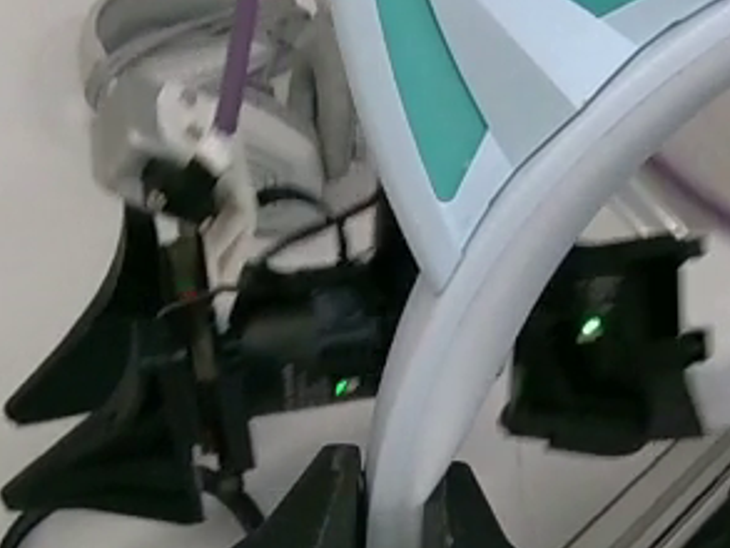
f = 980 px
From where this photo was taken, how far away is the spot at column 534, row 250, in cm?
~11.4 cm
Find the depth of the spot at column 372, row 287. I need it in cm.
~36.3 cm
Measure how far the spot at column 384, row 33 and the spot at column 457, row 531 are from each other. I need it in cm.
~5.5 cm
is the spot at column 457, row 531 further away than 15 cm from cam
nope
